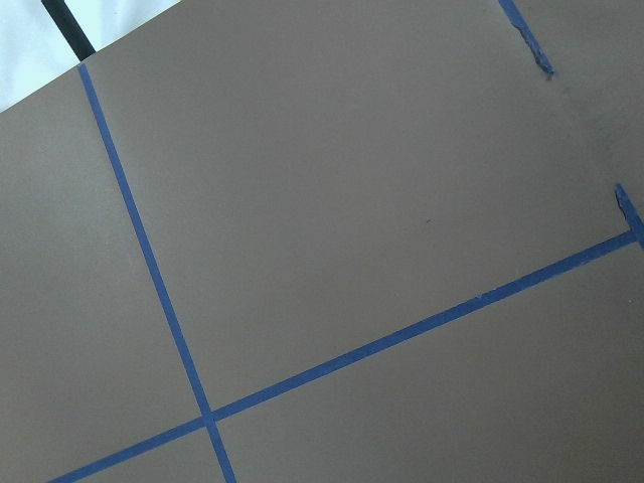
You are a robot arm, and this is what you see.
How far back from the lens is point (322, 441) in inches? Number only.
16.1
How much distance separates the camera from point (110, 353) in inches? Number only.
18.2
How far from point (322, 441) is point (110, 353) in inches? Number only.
8.9
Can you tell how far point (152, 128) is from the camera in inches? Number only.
18.7
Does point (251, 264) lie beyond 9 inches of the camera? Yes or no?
yes
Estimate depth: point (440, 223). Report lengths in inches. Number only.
15.8
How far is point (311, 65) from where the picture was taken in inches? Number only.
17.4
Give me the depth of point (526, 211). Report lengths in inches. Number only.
15.2
